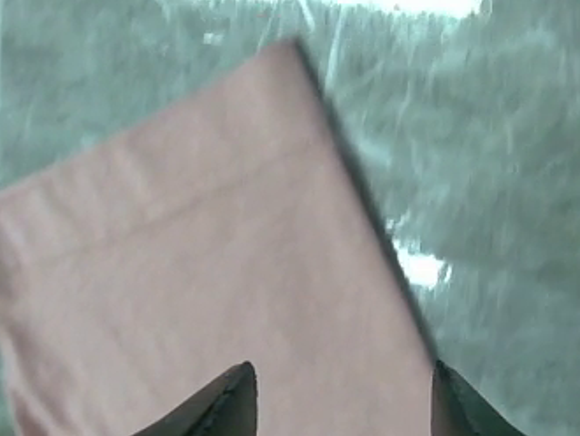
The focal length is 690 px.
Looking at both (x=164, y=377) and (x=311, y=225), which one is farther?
(x=164, y=377)

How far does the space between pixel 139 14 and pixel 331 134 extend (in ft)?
0.219

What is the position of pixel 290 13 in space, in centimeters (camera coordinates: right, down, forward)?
(0.1, -5.1, 18.2)

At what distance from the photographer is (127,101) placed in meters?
0.218

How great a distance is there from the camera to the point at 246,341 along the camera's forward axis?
220mm

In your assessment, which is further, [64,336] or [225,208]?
[64,336]

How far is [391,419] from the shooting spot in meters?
0.199

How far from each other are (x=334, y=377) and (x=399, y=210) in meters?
0.058

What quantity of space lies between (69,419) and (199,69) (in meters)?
0.157

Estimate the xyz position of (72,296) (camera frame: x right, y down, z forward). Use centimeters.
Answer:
(-7.7, 2.9, 25.7)

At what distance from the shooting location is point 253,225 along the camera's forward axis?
0.675 ft

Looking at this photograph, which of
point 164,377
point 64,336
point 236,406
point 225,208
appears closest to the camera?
point 236,406

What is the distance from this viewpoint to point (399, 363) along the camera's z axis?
0.192 m

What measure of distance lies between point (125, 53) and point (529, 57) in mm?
117

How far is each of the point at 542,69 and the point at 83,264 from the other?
16.7cm

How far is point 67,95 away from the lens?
0.755ft

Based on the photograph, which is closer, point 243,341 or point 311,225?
point 311,225

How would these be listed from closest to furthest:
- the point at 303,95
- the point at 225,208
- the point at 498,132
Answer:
1. the point at 498,132
2. the point at 303,95
3. the point at 225,208

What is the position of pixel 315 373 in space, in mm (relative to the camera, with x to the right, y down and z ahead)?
(8, 48, 209)

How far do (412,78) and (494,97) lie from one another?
0.068ft

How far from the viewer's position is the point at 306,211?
19.5 cm

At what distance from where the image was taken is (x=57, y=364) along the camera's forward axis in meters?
0.273

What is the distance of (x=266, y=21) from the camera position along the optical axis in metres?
0.186
